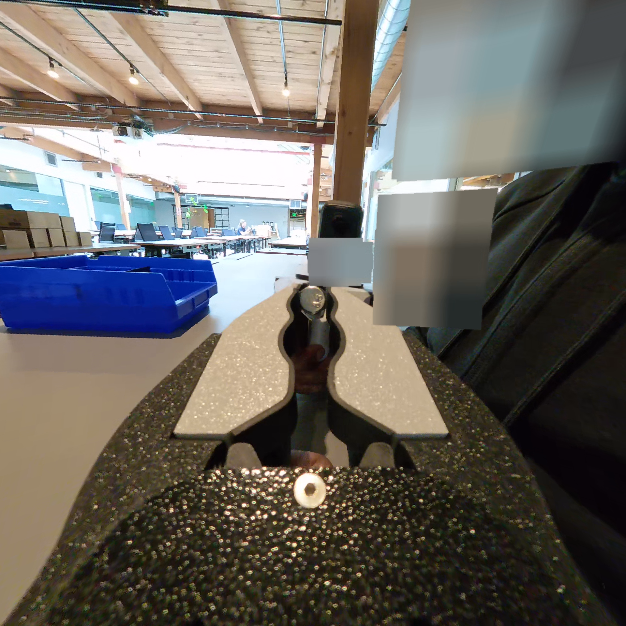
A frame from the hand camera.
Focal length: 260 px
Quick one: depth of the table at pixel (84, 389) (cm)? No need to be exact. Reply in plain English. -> In this image, the depth of the table at pixel (84, 389) is roughly 28 cm.
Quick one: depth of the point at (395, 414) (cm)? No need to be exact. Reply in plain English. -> In this image, the depth of the point at (395, 414) is roughly 7 cm.
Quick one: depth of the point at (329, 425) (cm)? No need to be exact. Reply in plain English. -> In this image, the depth of the point at (329, 425) is roughly 8 cm.
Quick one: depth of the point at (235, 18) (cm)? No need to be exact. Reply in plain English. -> In this image, the depth of the point at (235, 18) is roughly 319 cm.
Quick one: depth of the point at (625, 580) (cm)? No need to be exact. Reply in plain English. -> In this image, the depth of the point at (625, 580) is roughly 10 cm.
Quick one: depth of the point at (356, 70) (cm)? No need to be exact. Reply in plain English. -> In this image, the depth of the point at (356, 70) is roughly 148 cm.
